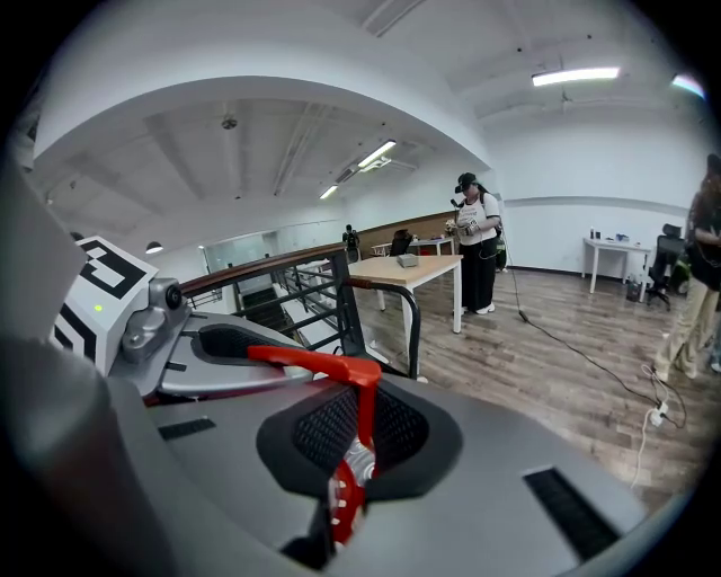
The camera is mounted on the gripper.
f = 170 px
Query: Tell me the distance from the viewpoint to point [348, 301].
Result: The depth is 1132 mm.
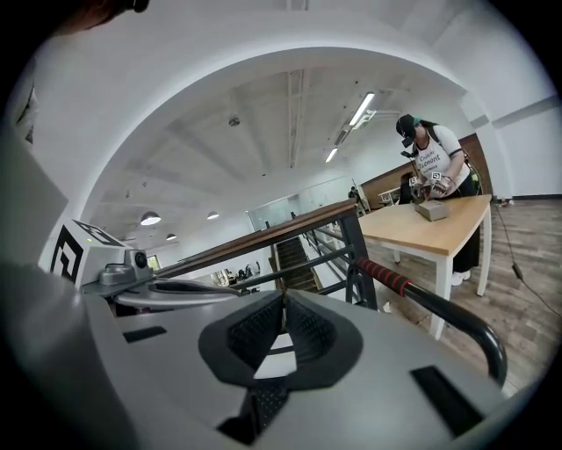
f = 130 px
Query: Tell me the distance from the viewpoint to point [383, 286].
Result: The depth is 1183 mm.
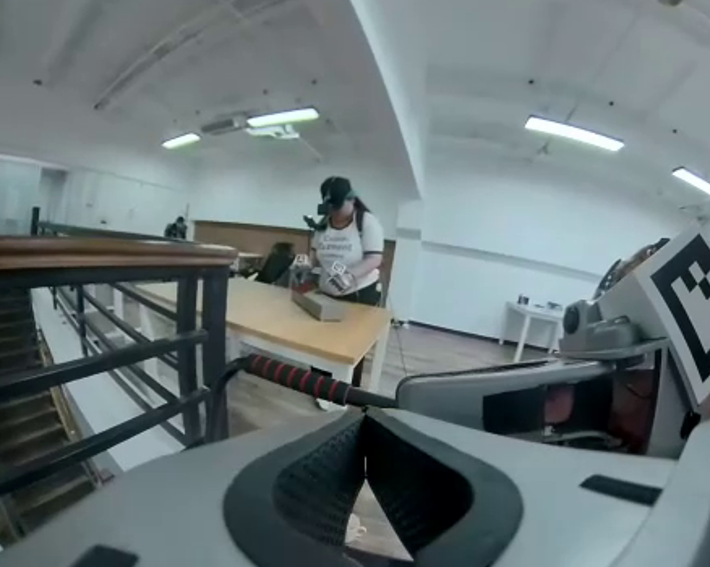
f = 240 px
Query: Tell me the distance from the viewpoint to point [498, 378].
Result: The depth is 109 mm.
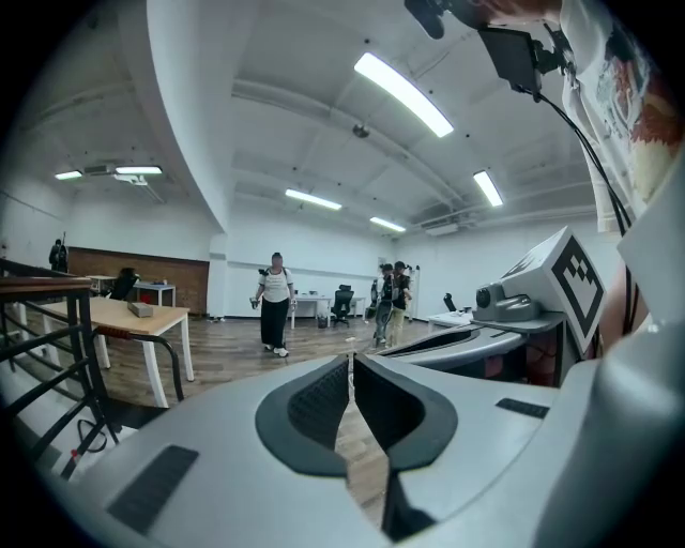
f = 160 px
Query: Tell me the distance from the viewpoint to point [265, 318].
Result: The depth is 2279 mm.
